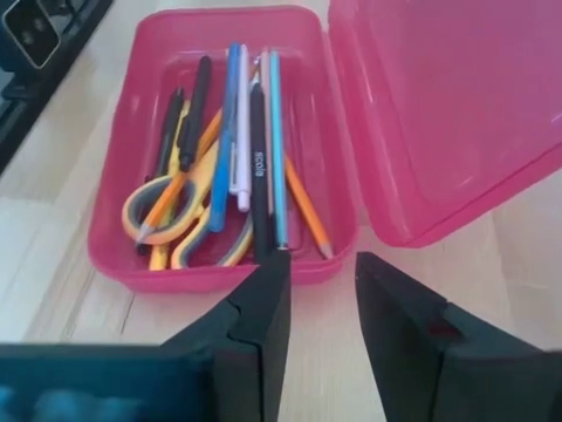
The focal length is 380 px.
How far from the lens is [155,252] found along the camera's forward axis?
8.35 inches

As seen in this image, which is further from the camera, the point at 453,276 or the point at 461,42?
the point at 453,276

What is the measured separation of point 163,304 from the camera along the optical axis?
8.28 inches

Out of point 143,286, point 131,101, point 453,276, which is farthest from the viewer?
point 131,101

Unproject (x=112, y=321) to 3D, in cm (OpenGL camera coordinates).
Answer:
(-9.0, -5.9, -20.5)

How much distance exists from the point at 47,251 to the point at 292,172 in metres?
0.155

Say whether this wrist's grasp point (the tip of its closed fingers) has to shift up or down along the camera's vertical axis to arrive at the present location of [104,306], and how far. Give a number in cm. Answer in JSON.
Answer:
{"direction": "down", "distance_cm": 3.3}

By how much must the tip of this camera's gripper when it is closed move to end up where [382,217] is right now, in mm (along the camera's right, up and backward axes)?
(37, 16, -78)

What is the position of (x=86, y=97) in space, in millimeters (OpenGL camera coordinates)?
(-153, 89, -300)

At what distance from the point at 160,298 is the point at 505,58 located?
7.77 inches

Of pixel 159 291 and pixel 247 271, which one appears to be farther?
pixel 159 291

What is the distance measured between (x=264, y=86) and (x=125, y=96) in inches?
3.66

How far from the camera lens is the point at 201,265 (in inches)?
8.46

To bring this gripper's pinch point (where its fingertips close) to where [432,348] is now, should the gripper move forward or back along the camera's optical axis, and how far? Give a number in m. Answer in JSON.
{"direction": "back", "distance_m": 0.046}

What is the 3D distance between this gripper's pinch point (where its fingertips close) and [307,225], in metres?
0.122

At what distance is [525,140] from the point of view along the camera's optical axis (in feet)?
0.407

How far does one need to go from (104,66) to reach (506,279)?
33.7 cm

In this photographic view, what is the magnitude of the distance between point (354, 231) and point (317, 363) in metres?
0.070

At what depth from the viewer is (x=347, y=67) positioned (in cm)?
25.4

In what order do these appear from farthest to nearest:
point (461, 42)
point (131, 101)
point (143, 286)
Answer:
point (131, 101) → point (143, 286) → point (461, 42)

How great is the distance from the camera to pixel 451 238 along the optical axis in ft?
0.751

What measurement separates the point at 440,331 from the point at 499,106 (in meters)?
0.109

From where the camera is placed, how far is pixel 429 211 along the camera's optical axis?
6.43 inches

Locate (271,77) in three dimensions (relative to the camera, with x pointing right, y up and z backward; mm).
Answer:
(-7, 96, -277)

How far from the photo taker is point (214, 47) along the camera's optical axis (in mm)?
306

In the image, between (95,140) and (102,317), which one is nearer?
(102,317)

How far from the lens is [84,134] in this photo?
0.279 metres
